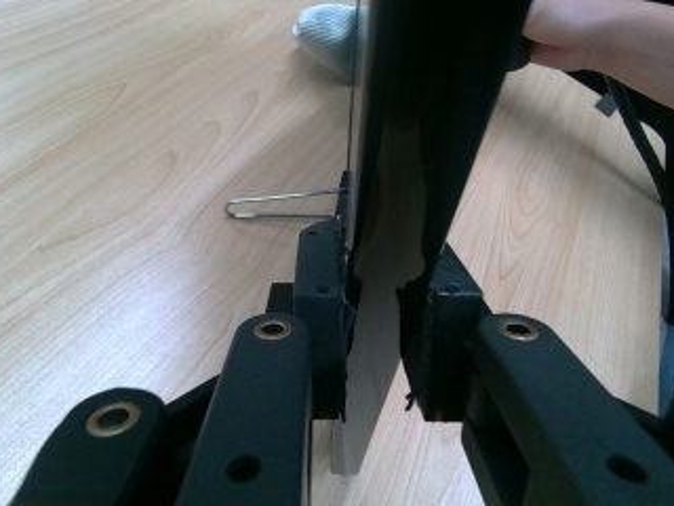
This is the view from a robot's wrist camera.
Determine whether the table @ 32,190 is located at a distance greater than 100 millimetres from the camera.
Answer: yes
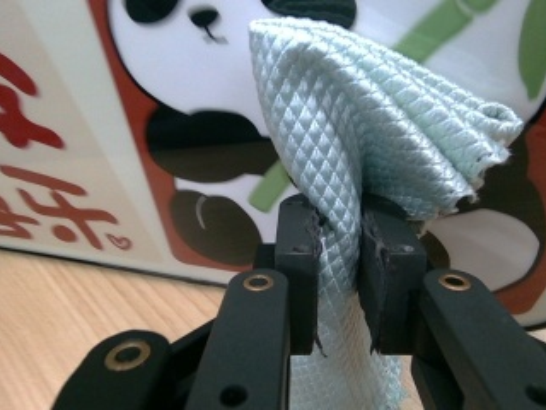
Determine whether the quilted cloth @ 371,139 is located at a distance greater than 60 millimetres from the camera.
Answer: yes
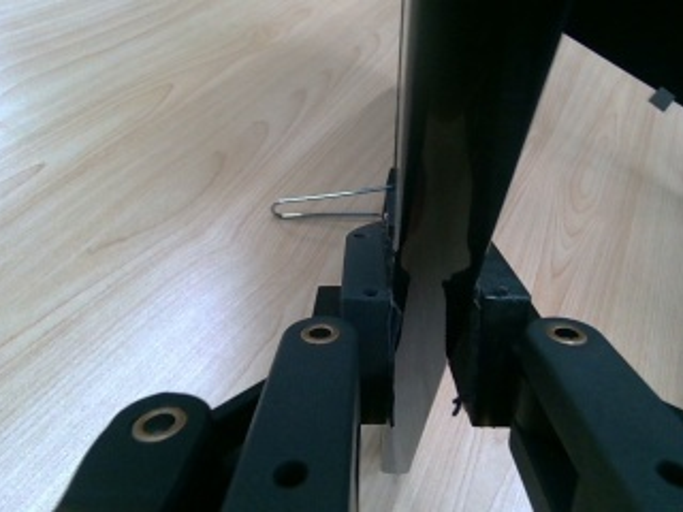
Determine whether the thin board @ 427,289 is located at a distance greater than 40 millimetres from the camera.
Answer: yes
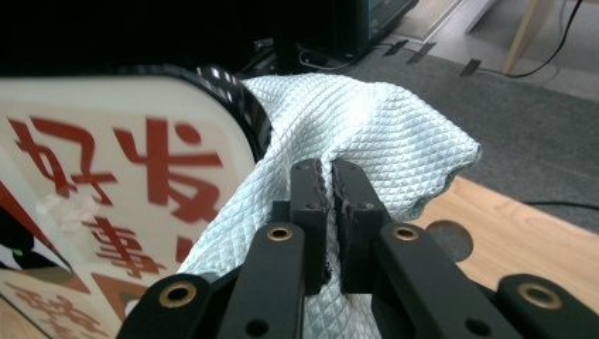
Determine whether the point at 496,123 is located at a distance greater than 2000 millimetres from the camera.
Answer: no
